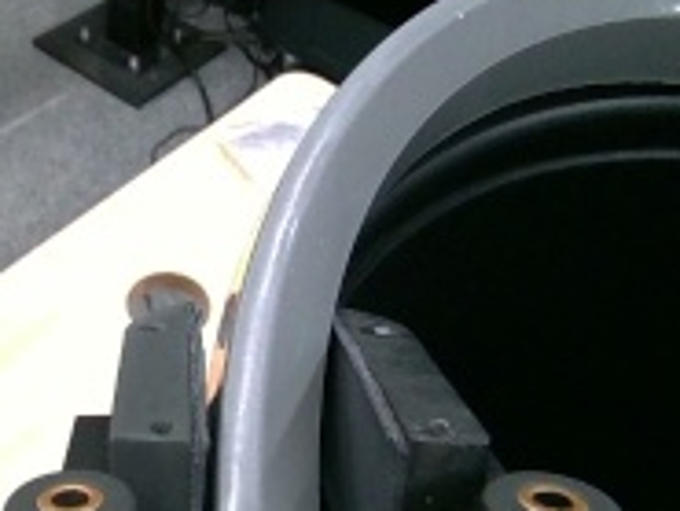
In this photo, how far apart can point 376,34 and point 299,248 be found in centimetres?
151.1

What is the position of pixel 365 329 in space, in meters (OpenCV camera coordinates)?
(0.003, 0.009, 0.096)

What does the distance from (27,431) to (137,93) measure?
4.265 feet

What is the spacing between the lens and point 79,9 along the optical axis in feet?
5.787

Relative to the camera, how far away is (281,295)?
91 millimetres

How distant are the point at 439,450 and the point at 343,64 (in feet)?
5.255

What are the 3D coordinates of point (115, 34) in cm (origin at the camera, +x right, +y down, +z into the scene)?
(-47.0, -46.2, 165.5)

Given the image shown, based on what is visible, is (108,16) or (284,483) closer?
(284,483)

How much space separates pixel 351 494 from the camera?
84mm

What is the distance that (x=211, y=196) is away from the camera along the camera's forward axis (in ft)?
1.718

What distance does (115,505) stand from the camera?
0.064m

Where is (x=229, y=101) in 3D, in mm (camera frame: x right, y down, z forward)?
(-231, -314, 1652)

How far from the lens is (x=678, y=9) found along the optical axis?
157mm

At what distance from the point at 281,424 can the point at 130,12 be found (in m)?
1.666

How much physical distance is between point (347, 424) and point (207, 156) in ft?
1.573

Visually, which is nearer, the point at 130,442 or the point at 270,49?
the point at 130,442

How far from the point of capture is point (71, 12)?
1751 mm

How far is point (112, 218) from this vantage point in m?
0.490

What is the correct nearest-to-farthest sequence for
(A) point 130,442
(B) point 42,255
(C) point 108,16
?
1. (A) point 130,442
2. (B) point 42,255
3. (C) point 108,16

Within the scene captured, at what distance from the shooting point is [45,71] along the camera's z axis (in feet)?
5.242

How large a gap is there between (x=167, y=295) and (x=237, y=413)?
389 mm

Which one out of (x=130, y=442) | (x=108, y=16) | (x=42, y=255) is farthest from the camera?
(x=108, y=16)
